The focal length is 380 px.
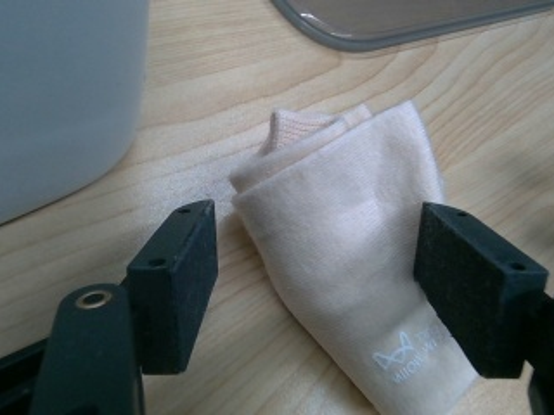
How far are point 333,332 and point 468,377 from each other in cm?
3.9

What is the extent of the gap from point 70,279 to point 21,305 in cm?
1.3

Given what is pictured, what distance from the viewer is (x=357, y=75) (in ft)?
0.621

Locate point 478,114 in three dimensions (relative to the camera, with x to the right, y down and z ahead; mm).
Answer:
(113, -52, 208)

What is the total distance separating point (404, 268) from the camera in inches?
3.64

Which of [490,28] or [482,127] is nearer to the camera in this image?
[482,127]

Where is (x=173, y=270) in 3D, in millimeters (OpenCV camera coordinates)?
(-17, 11, 64)

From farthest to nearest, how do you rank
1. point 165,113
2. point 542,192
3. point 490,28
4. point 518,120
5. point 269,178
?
point 490,28
point 518,120
point 542,192
point 165,113
point 269,178

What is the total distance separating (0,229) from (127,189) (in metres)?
0.035

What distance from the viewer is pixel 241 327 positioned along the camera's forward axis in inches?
4.44

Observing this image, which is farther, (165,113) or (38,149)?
(165,113)

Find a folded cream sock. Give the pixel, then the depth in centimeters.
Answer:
[355, 260], 9.0 centimeters

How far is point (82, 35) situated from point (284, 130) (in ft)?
0.147

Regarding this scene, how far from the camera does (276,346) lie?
4.47 inches

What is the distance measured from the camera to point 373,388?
4.09 inches

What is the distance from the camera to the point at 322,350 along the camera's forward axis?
0.117m

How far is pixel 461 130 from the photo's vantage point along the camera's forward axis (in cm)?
19.5

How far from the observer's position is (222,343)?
0.358ft
